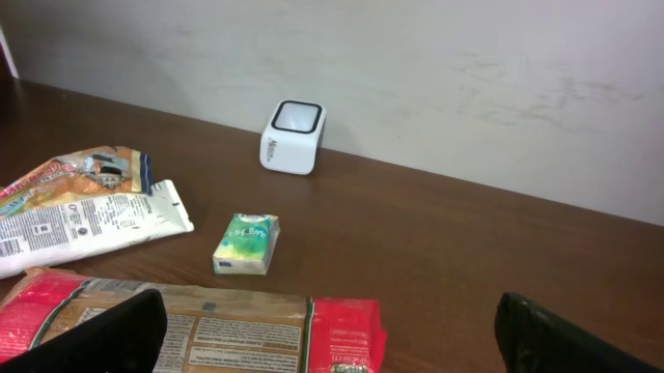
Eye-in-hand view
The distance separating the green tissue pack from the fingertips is 25.4 cm.
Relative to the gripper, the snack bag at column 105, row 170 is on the left.
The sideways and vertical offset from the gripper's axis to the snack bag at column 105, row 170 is 25.2 cm left and 6.9 cm down.
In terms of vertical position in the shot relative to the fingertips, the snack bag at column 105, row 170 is further up.
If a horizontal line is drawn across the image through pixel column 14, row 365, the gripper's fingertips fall above it.
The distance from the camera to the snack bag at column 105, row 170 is 37.4 cm.
